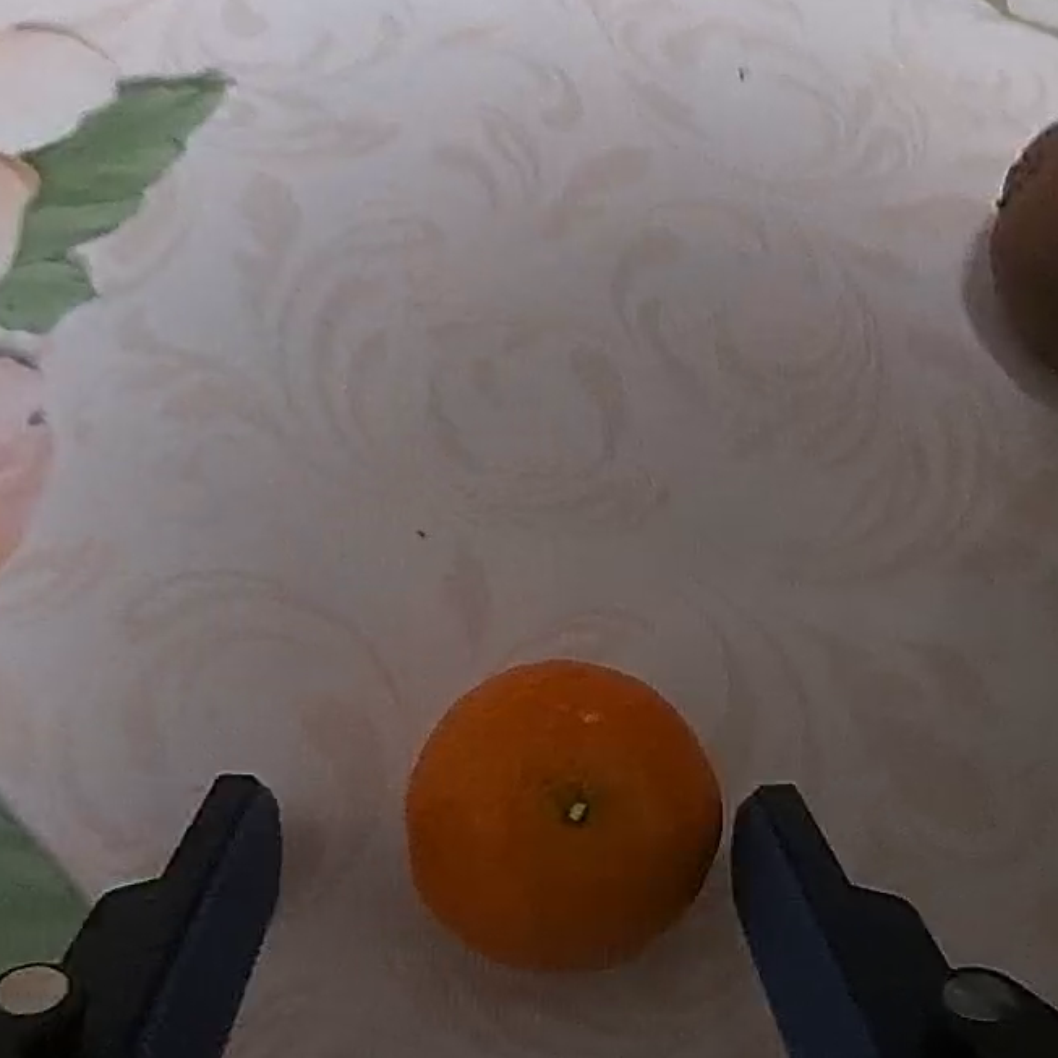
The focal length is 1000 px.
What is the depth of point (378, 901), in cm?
12.5
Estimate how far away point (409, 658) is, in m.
0.138
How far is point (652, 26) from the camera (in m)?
0.193
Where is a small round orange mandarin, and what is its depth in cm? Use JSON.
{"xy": [563, 836], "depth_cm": 10.1}
